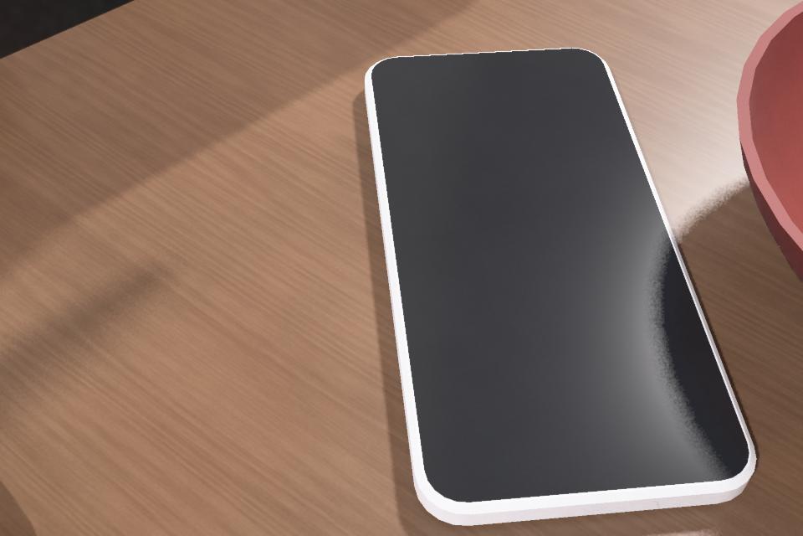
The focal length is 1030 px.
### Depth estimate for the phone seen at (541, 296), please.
From the lens, the phone seen at (541, 296) is about 0.255 m away.

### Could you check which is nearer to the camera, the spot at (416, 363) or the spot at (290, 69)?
Of the spot at (416, 363) and the spot at (290, 69), the one in front from the camera's view is the spot at (416, 363).

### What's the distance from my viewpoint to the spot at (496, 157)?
From the viewpoint of this photo, the spot at (496, 157) is 0.289 m away.

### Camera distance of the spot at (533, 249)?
Measured from the camera, the spot at (533, 249) is 0.266 m away.

